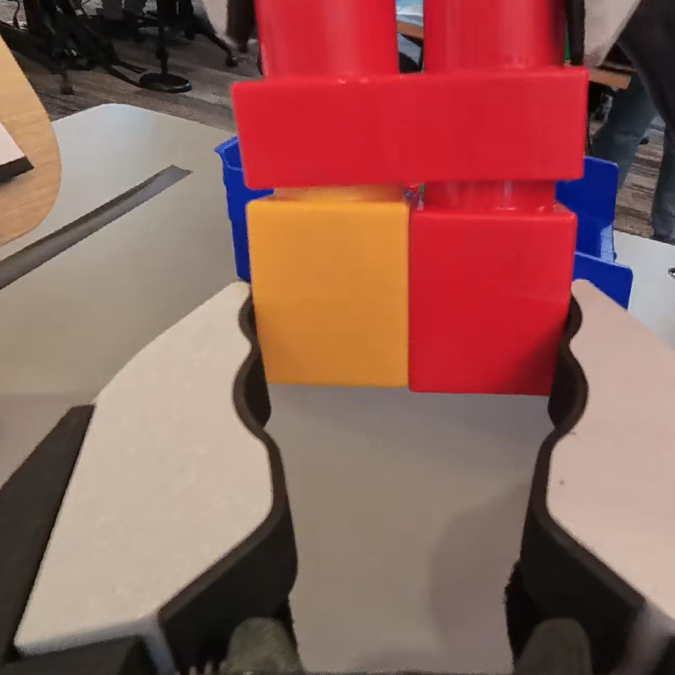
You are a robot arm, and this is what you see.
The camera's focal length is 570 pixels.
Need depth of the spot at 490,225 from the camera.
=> Maybe 10.4 centimeters.
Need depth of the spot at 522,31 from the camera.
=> Maybe 9.3 centimeters.
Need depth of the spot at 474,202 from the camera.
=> Maybe 10.5 centimeters.
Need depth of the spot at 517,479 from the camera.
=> Maybe 32.2 centimeters.
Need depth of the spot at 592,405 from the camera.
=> Maybe 8.4 centimeters.
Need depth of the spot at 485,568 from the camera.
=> Maybe 27.7 centimeters.
